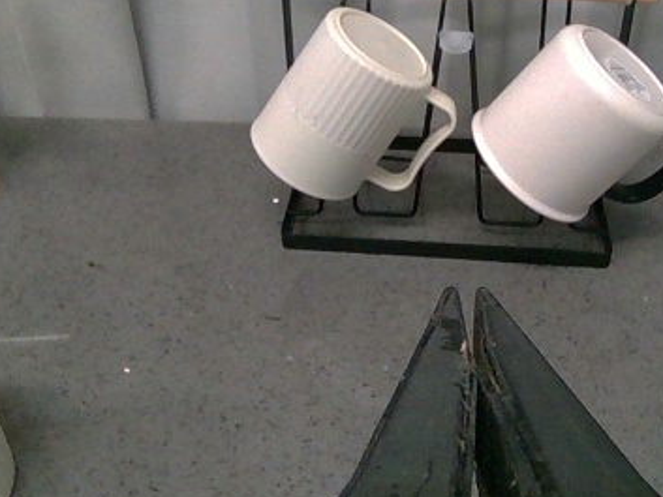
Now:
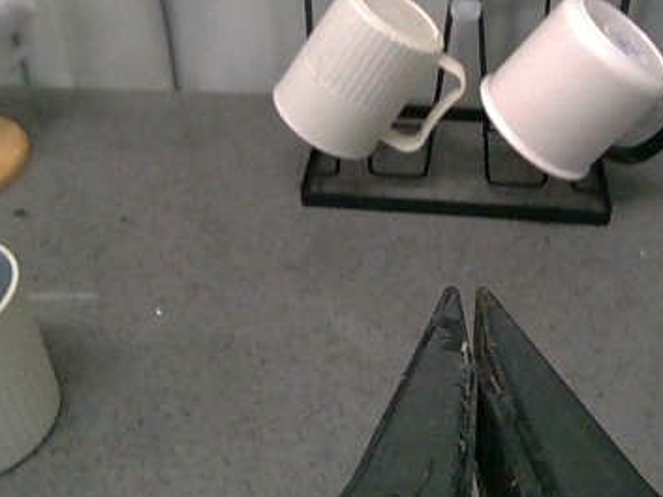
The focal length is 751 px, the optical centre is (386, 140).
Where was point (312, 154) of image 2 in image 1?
[293, 195]
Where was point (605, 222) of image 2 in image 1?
[605, 263]
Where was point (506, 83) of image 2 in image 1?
[499, 121]
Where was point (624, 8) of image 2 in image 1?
[624, 37]
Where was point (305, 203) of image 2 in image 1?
[286, 245]
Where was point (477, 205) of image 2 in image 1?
[470, 246]
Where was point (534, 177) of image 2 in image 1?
[529, 216]
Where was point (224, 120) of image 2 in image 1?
[202, 153]
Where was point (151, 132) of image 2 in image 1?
[124, 166]
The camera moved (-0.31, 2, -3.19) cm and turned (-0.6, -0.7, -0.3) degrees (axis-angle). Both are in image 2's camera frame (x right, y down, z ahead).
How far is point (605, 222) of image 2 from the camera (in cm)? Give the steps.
In image 1: (605, 263)
Lens distortion: small
Without the rotation = (605, 263) rotated by (0.6, 0.7, 0.3) degrees = (614, 257)
Parallax in y = 257 − 222 = 35 px
Pixels from centre = 257 − 140 = 117 px
Depth = (focal length × move down − pixels from centre × move ahead) ÷ parallax = (751 × 2 − 117 × (-3.19)) ÷ 35 = (1502 − (-373.23)) ÷ 35 = 1875.23 ÷ 35 = 53.6 cm
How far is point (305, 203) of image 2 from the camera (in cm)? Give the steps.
In image 1: (286, 245)
Lens distortion: small
Without the rotation = (286, 245) rotated by (0.6, 0.7, 0.3) degrees = (295, 236)
Parallax in y = 236 − 203 = 33 px
Pixels from centre = 236 − 140 = 96 px
Depth = (focal length × move down − pixels from centre × move ahead) ÷ parallax = (751 × 2 − 96 × (-3.19)) ÷ 33 = (1502 − (-306.24)) ÷ 33 = 1808.24 ÷ 33 = 54.8 cm
